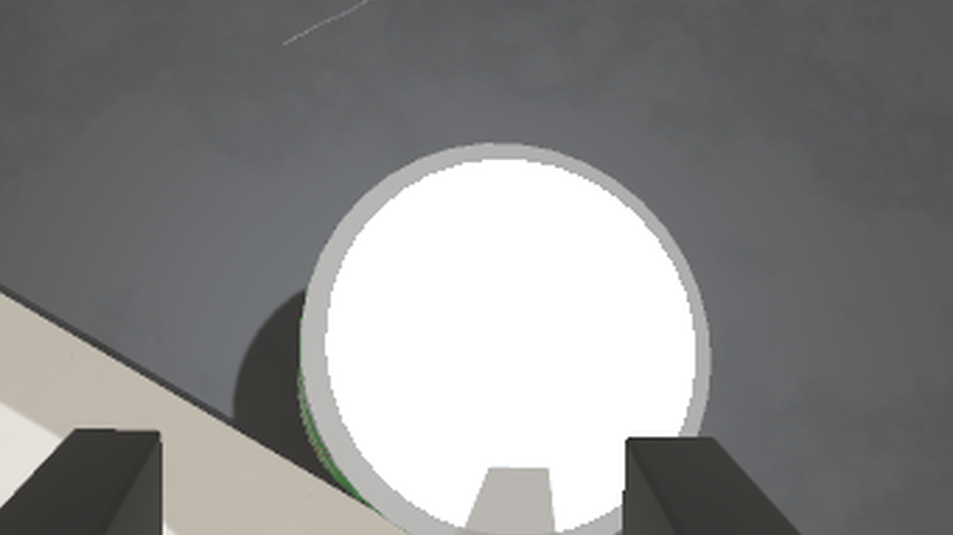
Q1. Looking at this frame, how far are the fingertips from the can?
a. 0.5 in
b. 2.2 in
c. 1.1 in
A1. b.

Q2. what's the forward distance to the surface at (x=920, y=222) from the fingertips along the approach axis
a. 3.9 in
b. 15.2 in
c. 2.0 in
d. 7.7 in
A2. d.

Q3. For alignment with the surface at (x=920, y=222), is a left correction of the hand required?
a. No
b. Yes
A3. a.

